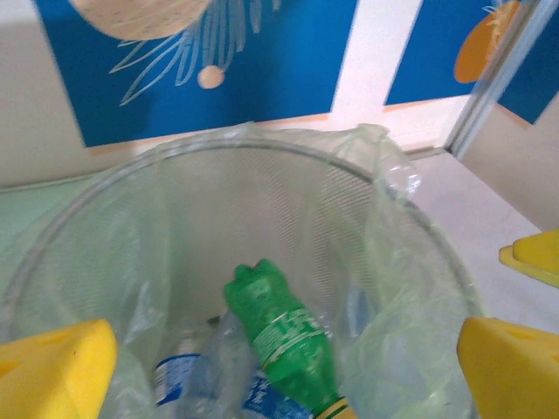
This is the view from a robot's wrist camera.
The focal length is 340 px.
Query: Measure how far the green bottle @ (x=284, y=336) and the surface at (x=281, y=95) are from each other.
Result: 41.1cm.
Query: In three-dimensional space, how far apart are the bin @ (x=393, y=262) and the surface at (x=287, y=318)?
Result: 11.1cm.
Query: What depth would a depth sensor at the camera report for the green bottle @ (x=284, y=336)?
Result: 28.1cm.
